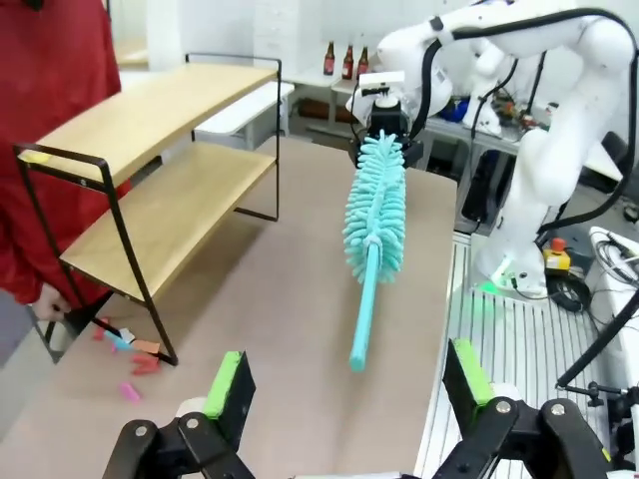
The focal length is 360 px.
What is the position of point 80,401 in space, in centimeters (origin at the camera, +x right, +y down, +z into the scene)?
(-38.7, 24.7, 44.5)

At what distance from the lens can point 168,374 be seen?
51.1 centimetres

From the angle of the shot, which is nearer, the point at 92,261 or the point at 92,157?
the point at 92,157

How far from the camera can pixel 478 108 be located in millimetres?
1721

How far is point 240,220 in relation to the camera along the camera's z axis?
31.74 inches

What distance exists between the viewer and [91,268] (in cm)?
44.6

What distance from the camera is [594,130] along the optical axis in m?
0.540

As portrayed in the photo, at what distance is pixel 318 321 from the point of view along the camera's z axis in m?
0.618

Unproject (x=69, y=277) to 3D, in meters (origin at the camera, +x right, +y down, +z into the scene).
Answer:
(-0.410, 0.051, 0.482)

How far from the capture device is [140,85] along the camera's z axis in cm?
50.6

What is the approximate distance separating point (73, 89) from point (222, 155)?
0.347 m

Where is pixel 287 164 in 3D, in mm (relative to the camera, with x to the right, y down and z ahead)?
(-104, -231, 1001)

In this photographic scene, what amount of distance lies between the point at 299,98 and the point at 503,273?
3.245 m

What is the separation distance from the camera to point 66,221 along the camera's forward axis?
61.8 cm

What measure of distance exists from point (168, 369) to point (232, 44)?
2259mm

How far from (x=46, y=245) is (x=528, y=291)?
46.25 inches

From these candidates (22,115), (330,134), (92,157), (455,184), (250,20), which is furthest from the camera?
(330,134)

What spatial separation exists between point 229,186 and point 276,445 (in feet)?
1.412

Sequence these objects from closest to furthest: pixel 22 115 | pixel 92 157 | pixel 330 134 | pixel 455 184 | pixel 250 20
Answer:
pixel 92 157 < pixel 22 115 < pixel 455 184 < pixel 250 20 < pixel 330 134

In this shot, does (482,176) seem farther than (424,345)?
Yes

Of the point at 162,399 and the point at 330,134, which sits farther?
the point at 330,134

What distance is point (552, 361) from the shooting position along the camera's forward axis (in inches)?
28.71

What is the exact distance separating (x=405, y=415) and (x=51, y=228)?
75.0 cm
